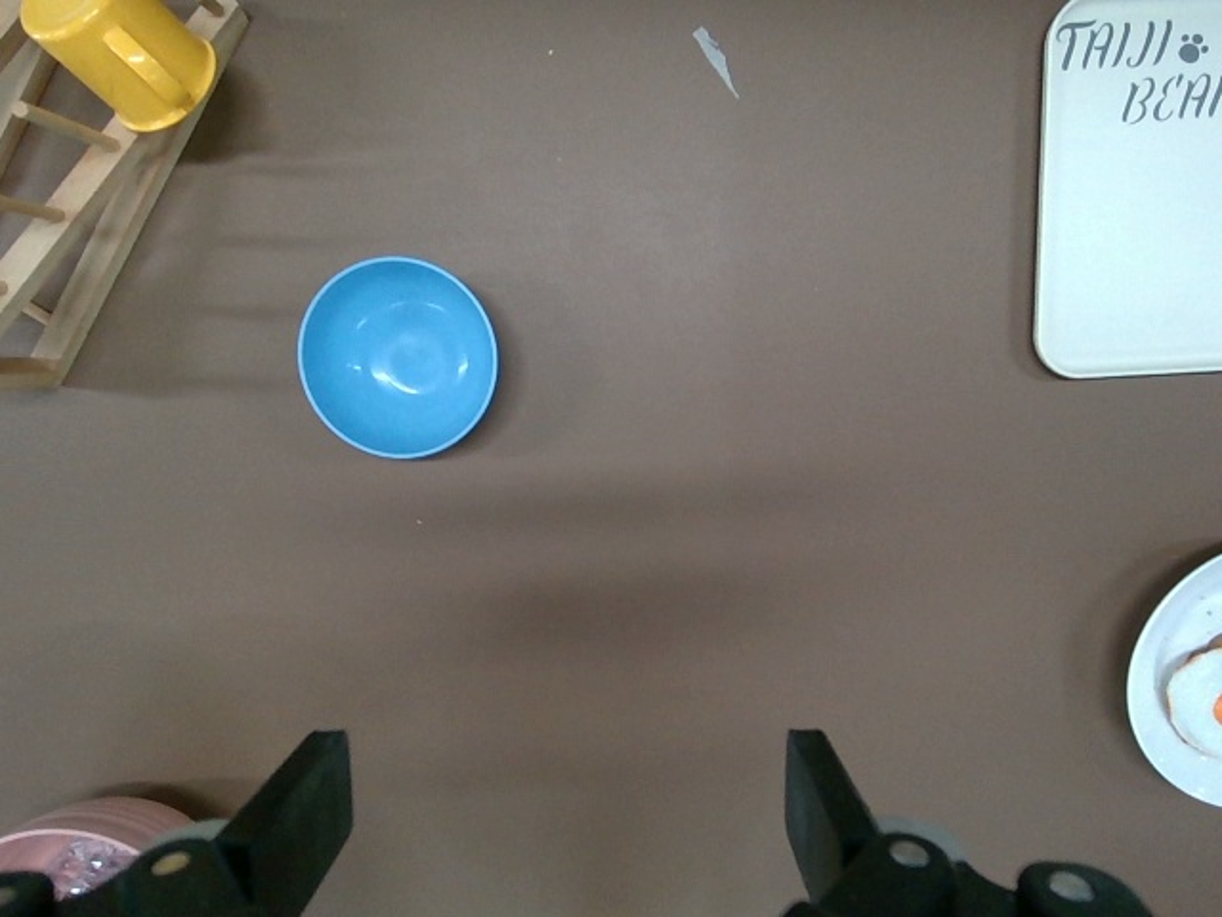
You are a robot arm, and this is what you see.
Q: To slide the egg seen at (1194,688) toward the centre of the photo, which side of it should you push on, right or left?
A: right
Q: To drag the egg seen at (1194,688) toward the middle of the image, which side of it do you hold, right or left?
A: left
